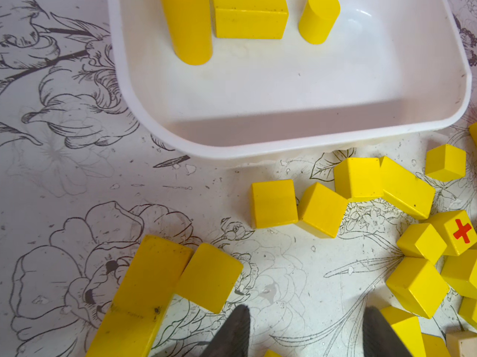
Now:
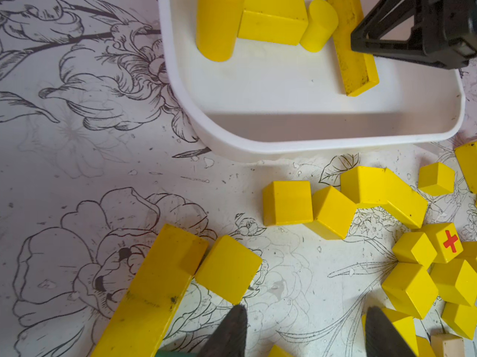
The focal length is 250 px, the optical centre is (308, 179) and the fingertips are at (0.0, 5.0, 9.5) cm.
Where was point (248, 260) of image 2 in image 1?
[228, 267]
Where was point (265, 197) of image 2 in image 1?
[250, 199]
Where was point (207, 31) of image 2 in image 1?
[178, 35]
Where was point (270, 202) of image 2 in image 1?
[252, 204]
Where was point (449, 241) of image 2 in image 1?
[460, 231]
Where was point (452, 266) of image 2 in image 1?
[466, 258]
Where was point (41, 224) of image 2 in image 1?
[32, 243]
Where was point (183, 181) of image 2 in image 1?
[165, 190]
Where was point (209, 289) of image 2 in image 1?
[189, 299]
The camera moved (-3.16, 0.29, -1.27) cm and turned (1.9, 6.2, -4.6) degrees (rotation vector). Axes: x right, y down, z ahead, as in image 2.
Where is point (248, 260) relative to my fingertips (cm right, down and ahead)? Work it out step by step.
Same point in image 1: (228, 267)
Lens distortion: small
With the camera's turn undone = (228, 267) rotated by (-1.9, -6.2, 4.6) degrees = (188, 272)
Disparity in x = 188 - 248 = -60 px
Pixels from centre = 188 - 308 = -120 px
Depth = (focal length · move right - pixels from centre · move ahead) / disparity = (250 · (-3.16) - (-120) · (-1.27)) / (-60) = (-790 - 152.4) / (-60) = -942.4 / (-60) = 15.7 cm
Right of the camera ≈ -3.8 cm
Down from the camera ≈ 4.8 cm
From the fingertips = (right, down, depth) - fingertips = (-3.8, 4.8, 15.7) - (0.0, 5.0, 9.5) = (-3.8, -0.2, 6.2) cm
Would closing now pinch that exact spot? no
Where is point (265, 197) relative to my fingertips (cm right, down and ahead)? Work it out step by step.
Same point in image 1: (250, 199)
Lens distortion: small
With the camera's turn undone = (250, 199) rotated by (-1.9, -6.2, 4.6) degrees = (219, 202)
Disparity in x = 219 - 265 = -46 px
Pixels from centre = 219 - 308 = -89 px
Depth = (focal length · move right - pixels from centre · move ahead) / disparity = (250 · (-3.16) - (-89) · (-1.27)) / (-46) = (-790 - 113.03) / (-46) = -903.03 / (-46) = 19.6 cm
Right of the camera = (x - centre x) · depth / focal length = (265 - 308) · 19.6 / 250 = -3.4 cm
Down from the camera = (y - centre y) · depth / focal length = (197 - 179) · 19.6 / 250 = 1.4 cm
From the fingertips = (right, down, depth) - fingertips = (-3.4, 1.4, 19.6) - (0.0, 5.0, 9.5) = (-3.4, -3.6, 10.1) cm
Would closing now pinch that exact spot? no
